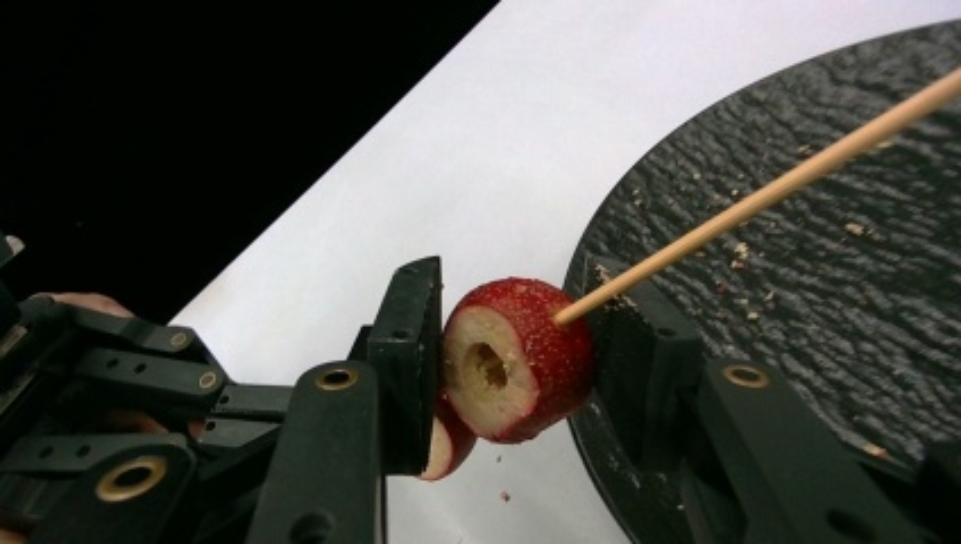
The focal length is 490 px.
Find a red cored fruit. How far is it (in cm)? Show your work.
Pixel: (517, 359)
Edge pixels: (471, 291), (554, 421)
Apparent size = √((554 - 471)² + (421 - 291)²) = 154 px
Physical size ≈ 2.7 cm
Distance from the camera = focal length · physical size / apparent size = 490 · 2.7 / 154 = 8.6 cm
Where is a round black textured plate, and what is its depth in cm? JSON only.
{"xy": [819, 293], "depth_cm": 15.0}
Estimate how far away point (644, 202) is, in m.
0.20
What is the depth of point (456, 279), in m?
0.26
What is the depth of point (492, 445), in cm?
19.2
